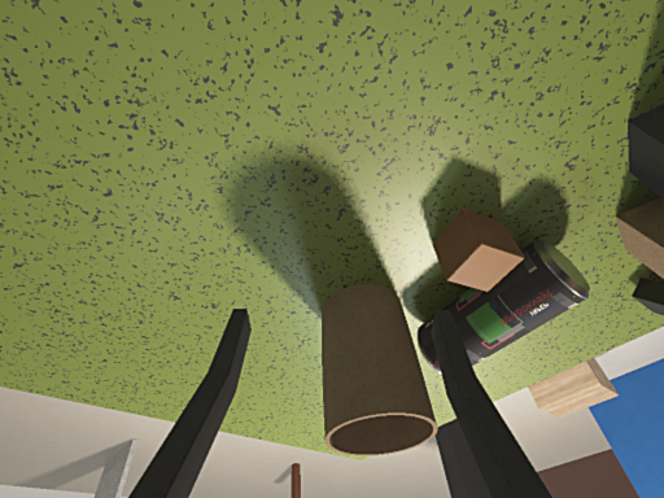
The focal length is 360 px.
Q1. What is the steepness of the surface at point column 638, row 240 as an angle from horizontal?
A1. around 90 degrees

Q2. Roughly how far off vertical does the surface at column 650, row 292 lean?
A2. around 0 degrees

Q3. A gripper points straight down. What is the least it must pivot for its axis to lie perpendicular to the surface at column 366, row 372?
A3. around 89 degrees

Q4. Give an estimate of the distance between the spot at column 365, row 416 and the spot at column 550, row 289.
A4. around 153 mm

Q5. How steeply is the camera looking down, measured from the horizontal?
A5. around 46 degrees

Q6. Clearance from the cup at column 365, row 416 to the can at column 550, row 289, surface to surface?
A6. around 13 mm

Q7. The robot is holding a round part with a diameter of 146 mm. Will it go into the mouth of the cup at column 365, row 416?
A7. no

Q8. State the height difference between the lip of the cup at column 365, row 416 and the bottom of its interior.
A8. around 101 mm

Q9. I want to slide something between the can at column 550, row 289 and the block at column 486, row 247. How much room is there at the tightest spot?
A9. around 15 mm

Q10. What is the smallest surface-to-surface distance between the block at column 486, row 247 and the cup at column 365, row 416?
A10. around 56 mm

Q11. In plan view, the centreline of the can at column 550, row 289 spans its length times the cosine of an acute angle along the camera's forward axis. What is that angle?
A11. around 38 degrees

